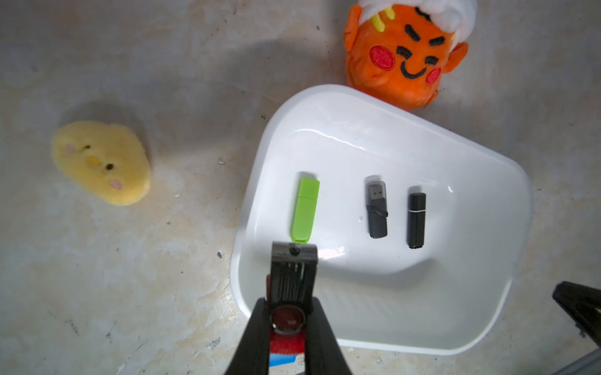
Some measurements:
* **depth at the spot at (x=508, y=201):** 0.18 m.
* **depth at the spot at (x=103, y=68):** 0.16 m.
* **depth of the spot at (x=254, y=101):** 0.18 m.
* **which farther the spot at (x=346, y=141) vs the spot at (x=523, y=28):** The spot at (x=523, y=28).
